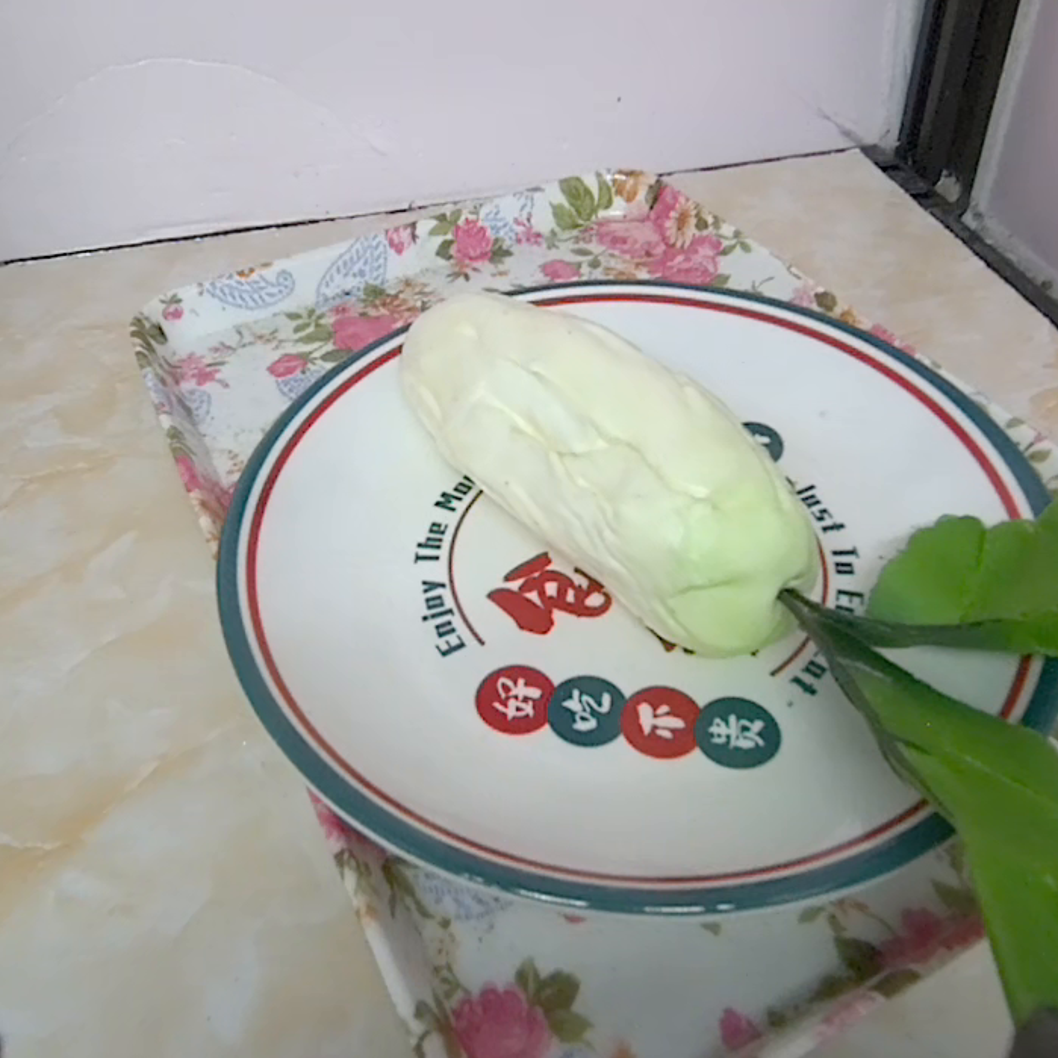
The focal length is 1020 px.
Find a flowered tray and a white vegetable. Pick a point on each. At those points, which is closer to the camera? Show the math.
Flowered tray: pixel (604, 1011), depth ≈ 18.9 cm
White vegetable: pixel (589, 462), depth ≈ 24.2 cm
Depths: 18.9 < 24.2
Answer: flowered tray
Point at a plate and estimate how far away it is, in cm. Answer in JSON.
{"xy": [335, 654], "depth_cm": 24.0}
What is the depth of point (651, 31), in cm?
47.8
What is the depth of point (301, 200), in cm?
48.2
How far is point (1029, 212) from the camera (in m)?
0.469
